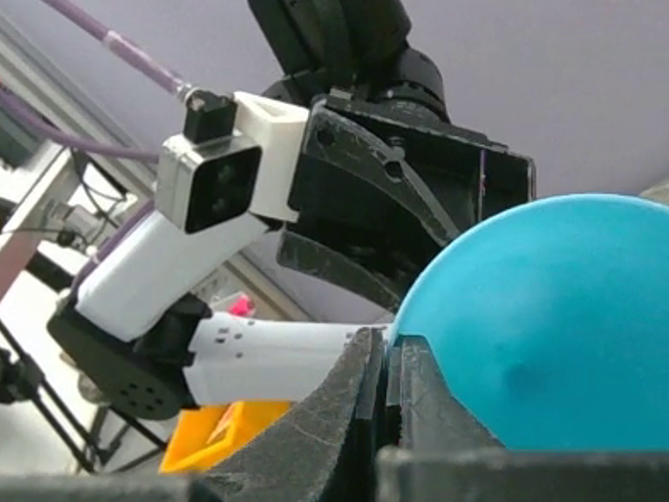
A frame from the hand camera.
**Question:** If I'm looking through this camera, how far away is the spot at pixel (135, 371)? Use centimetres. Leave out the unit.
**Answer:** 56.7

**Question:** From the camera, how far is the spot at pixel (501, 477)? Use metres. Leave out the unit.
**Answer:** 0.033

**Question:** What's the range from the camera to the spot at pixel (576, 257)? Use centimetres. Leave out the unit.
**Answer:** 15.1

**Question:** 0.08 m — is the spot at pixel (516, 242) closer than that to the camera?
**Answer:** Nope.

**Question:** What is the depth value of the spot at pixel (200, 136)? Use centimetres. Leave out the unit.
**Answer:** 33.0

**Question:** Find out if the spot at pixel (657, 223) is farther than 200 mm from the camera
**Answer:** Nope.

